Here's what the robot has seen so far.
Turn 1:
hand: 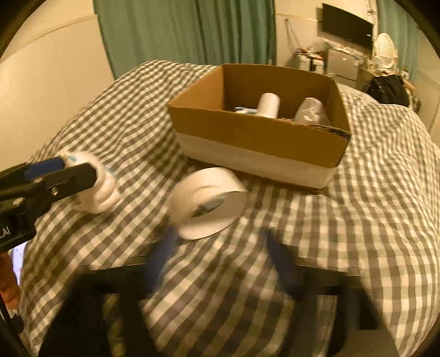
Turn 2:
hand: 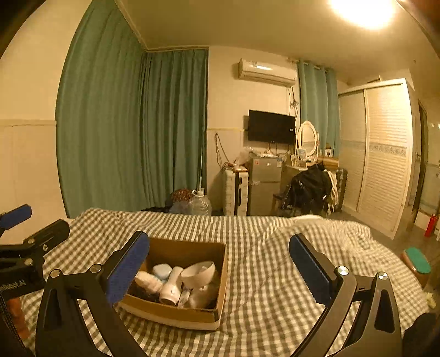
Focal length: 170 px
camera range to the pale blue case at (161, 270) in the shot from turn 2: 369 millimeters.
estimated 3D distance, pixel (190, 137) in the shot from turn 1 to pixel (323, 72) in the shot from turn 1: 1909 millimeters.
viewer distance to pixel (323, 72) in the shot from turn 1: 1247 millimeters.
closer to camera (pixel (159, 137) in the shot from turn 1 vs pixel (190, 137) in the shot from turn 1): Pixel (190, 137) in the shot from turn 1.
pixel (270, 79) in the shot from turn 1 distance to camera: 264 millimeters.
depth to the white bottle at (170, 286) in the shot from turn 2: 312 millimeters.
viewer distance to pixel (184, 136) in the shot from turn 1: 218 millimeters.
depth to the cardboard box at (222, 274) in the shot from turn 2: 297 millimeters.
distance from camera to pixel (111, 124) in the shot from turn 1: 267 millimeters.
